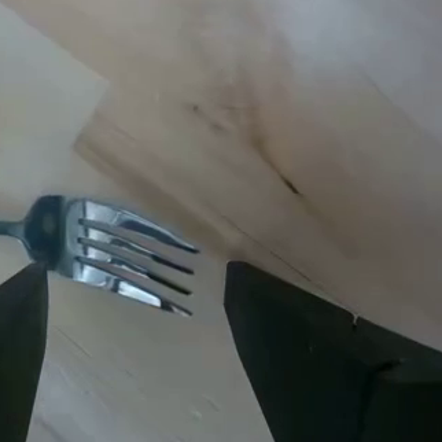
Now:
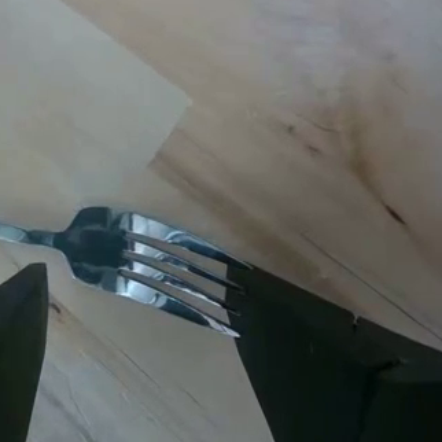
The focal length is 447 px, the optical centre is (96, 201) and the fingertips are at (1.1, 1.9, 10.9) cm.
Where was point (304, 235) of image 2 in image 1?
[214, 208]
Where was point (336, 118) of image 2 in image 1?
[236, 96]
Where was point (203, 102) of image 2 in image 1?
[119, 86]
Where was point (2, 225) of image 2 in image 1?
out of view
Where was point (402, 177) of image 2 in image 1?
[296, 150]
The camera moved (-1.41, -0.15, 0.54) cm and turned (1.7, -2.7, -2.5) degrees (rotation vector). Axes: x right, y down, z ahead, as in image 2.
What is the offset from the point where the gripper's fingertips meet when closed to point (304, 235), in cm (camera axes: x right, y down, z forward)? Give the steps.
In image 1: (214, 208)
Lens distortion: small
Corrected for the turn = (214, 208) rotated by (-1.7, 2.7, 2.5) degrees = (236, 227)
Parallax in x = 236 − 304 = -68 px
Pixels from centre = 236 − 96 = 140 px
Depth = (focal length × move right − pixels from centre × move ahead) ÷ parallax = (447 × (-1.41) − 140 × 0.54) ÷ (-68) = (-630.27 − 75.6) ÷ (-68) = -705.87 ÷ (-68) = 10.4 cm
Right of the camera = (x − centre x) × depth ÷ focal length = (304 − 96) × 10.4 ÷ 447 = 4.8 cm
Down from the camera = (y − centre y) × depth ÷ focal length = (235 − 201) × 10.4 ÷ 447 = 0.8 cm
From the fingertips = (right, down, depth) − fingertips = (4.8, 0.8, 10.4) − (1.1, 1.9, 10.9) = (3.7, -1.1, -0.5) cm
Between the fingers? maybe
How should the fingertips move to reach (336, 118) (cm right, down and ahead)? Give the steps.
In image 1: (236, 96)
Lens distortion: small
Corrected for the turn = (236, 96) rotated by (-1.7, 2.7, 2.5) degrees = (263, 115)
Parallax in x = 263 − 336 = -73 px
Pixels from centre = 263 − 96 = 167 px
Depth = (focal length × move right − pixels from centre × move ahead) ÷ parallax = (447 × (-1.41) − 167 × 0.54) ÷ (-73) = (-630.27 − 90.18) ÷ (-73) = -720.45 ÷ (-73) = 9.9 cm
Right of the camera = (x − centre x) × depth ÷ focal length = (336 − 96) × 9.9 ÷ 447 = 5.3 cm
Down from the camera = (y − centre y) × depth ÷ focal length = (118 − 201) × 9.9 ÷ 447 = -1.8 cm
From the fingertips = (right, down, depth) − fingertips = (5.3, -1.8, 9.9) − (1.1, 1.9, 10.9) = (4.2, -3.7, -1.0) cm
Between the fingers? no
